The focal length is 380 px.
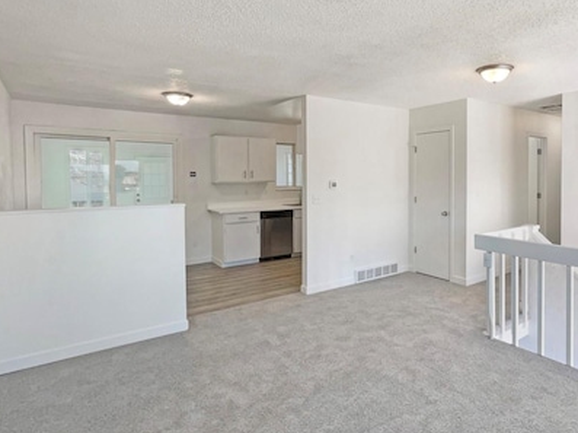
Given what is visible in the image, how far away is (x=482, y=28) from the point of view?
2342 mm

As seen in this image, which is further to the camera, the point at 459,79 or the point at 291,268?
the point at 291,268

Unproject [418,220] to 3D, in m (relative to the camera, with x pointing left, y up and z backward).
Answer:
(-1.96, -0.06, -5.45)

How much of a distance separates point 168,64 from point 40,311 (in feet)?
7.43

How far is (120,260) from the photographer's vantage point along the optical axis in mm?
3671

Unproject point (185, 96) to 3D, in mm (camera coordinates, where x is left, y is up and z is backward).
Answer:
(1173, 1439, -4792)

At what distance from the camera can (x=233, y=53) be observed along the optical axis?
3.21m

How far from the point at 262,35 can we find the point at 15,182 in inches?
170

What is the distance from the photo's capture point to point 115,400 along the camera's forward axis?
2786mm

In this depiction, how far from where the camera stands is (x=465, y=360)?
9.18 feet

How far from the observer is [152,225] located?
378 cm

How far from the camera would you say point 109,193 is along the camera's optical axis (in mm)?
6270

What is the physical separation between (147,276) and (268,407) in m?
1.83

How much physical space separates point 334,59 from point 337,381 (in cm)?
255

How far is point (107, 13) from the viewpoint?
8.34 ft

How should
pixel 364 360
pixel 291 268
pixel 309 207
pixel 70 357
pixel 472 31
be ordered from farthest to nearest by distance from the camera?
pixel 291 268, pixel 309 207, pixel 70 357, pixel 364 360, pixel 472 31

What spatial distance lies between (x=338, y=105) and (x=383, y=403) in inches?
142

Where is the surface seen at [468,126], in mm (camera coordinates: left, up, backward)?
(-2341, 1174, -4572)

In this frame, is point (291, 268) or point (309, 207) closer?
point (309, 207)

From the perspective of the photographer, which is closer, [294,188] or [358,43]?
[358,43]

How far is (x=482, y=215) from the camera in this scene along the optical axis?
15.9ft

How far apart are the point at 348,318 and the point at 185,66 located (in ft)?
9.39

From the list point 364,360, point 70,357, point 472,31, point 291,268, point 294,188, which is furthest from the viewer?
point 294,188
